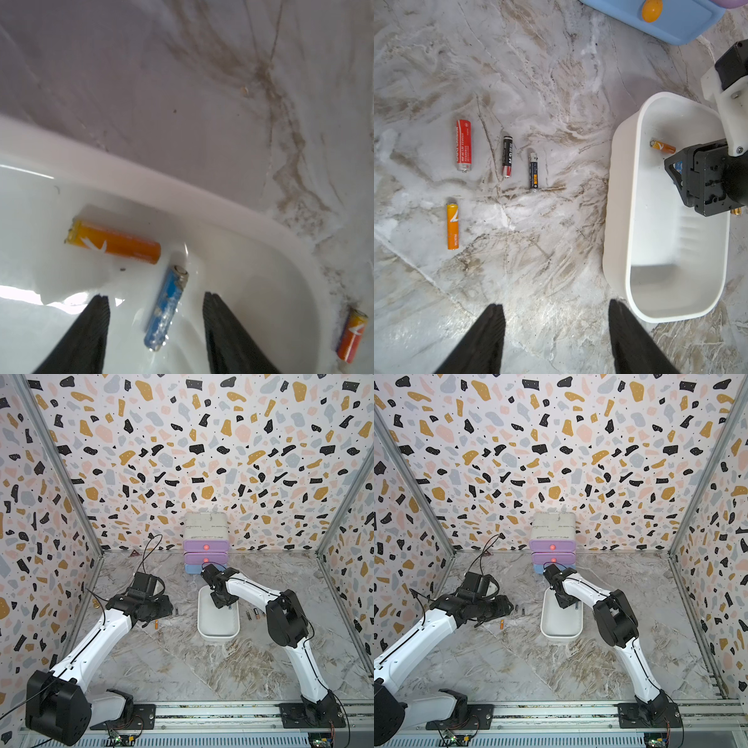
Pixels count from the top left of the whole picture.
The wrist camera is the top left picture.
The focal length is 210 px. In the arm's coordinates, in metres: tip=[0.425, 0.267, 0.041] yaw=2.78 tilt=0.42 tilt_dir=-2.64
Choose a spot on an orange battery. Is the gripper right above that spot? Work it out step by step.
Orange battery: pixel (114, 245)
Going straight down, the gripper lands at: (149, 281)
Offset right in the image ≈ -0.018 m
Offset up in the image ≈ 0.024 m
Image right, in the arm's axes = (cos(yaw), sin(yaw)) = (cos(2.78), sin(2.78)) = (-0.935, 0.354)
Image up, in the arm's axes = (-sin(yaw), cos(yaw)) = (-0.354, -0.935)
Move = offset right × image right + offset up × image up = -0.018 × (-0.935, 0.354) + 0.024 × (-0.354, -0.935) = (0.008, -0.029) m
Goal = tip + move = (0.425, 0.267) + (0.008, -0.029) = (0.433, 0.238) m
Length of the move = √(0.008² + (-0.029)²) = 0.030 m
Lined up (within 0.02 m)? 0.030 ≥ 0.02, so no
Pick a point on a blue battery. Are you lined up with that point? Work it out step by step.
Blue battery: pixel (166, 307)
Going straight down, the gripper lands at: (149, 281)
Offset right in the image ≈ 0.009 m
Offset up in the image ≈ -0.014 m
Image right, in the arm's axes = (cos(yaw), sin(yaw)) = (cos(2.78), sin(2.78)) = (-0.935, 0.354)
Image up, in the arm's axes = (-sin(yaw), cos(yaw)) = (-0.354, -0.935)
Move = offset right × image right + offset up × image up = 0.009 × (-0.935, 0.354) + (-0.014) × (-0.354, -0.935) = (-0.003, 0.016) m
Goal = tip + move = (0.425, 0.267) + (-0.003, 0.016) = (0.422, 0.283) m
Length of the move = √((-0.003)² + 0.016²) = 0.016 m
Lined up (within 0.02 m)? 0.016 < 0.02, so yes
